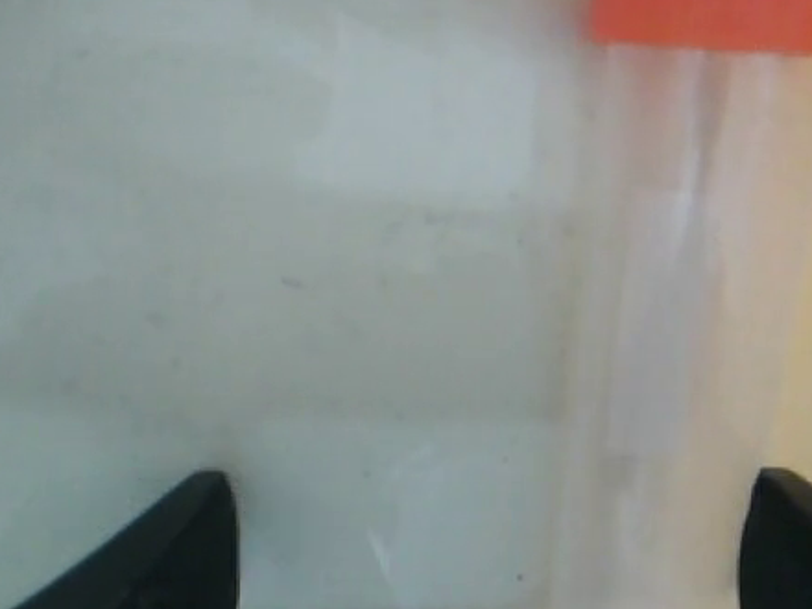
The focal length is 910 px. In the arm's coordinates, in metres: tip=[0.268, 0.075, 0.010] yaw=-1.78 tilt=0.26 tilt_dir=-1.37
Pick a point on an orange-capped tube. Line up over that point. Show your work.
Orange-capped tube: pixel (702, 351)
Going straight down, the gripper lands at: (463, 485)
Offset right in the image ≈ 0.036 m
Offset up in the image ≈ 0.020 m
Image right, in the arm's axes = (cos(yaw), sin(yaw)) = (cos(-1.78), sin(-1.78)) = (-0.208, -0.978)
Image up, in the arm's axes = (-sin(yaw), cos(yaw)) = (0.978, -0.208)
Move = offset right × image right + offset up × image up = 0.036 × (-0.208, -0.978) + 0.020 × (0.978, -0.208) = (0.012, -0.039) m
Target = tip + move = (0.268, 0.075) + (0.012, -0.039) = (0.280, 0.036) m
Length of the move = √(0.012² + (-0.039)²) = 0.041 m
Lined up before moving (within 0.02 m)? 0.041 ≥ 0.02, so no
